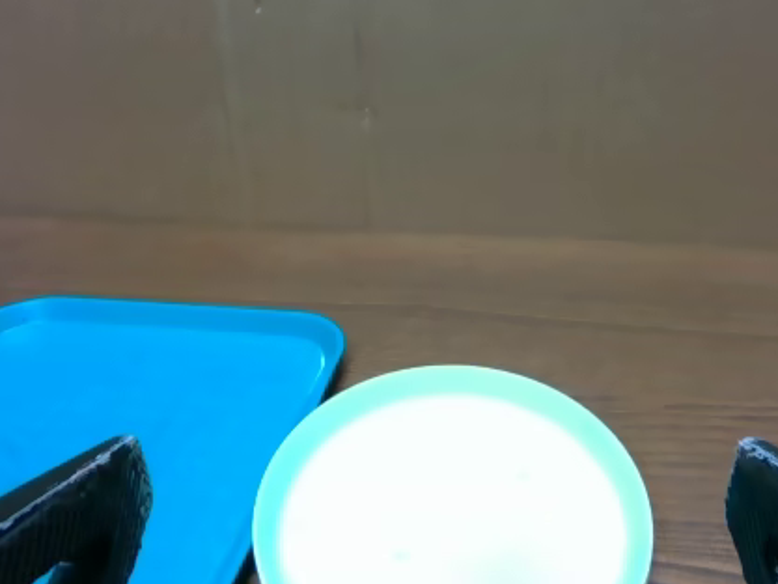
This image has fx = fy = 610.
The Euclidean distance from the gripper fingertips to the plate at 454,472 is 24.4 cm.
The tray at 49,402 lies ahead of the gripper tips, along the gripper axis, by 24.7 cm.
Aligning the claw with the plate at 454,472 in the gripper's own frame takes 0.9 cm to the right and 17.2 cm down.
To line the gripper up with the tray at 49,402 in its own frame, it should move 25.8 cm to the left and 18.8 cm down.
